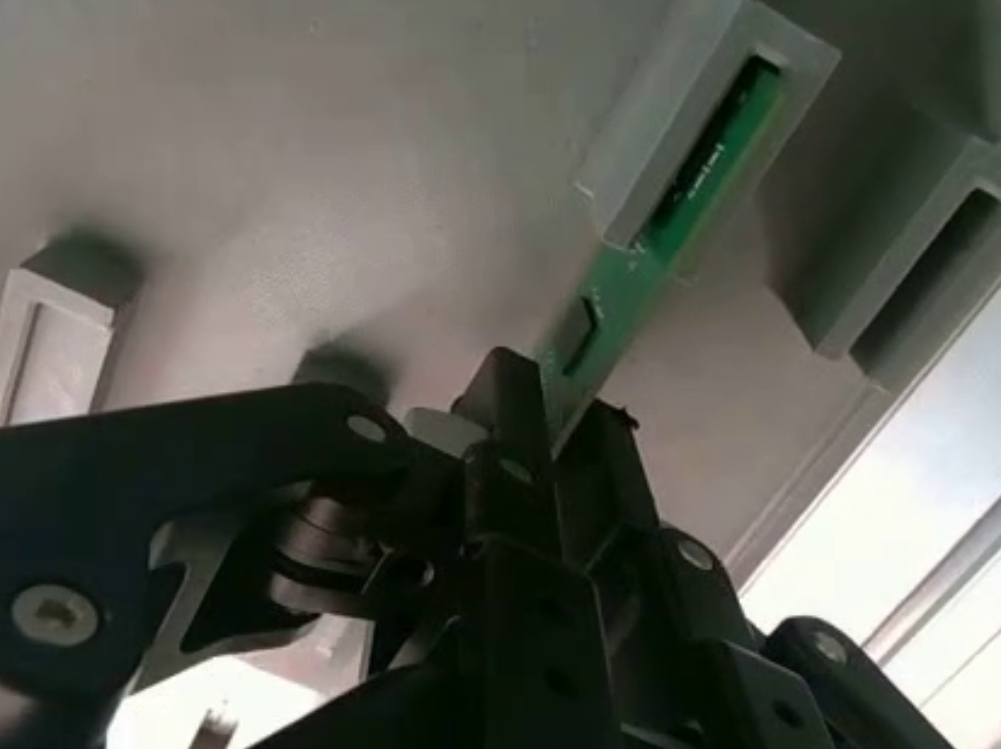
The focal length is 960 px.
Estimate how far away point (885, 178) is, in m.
0.14
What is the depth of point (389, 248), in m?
0.16
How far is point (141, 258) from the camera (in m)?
0.16
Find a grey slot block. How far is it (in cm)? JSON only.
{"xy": [718, 27], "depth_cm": 12.3}
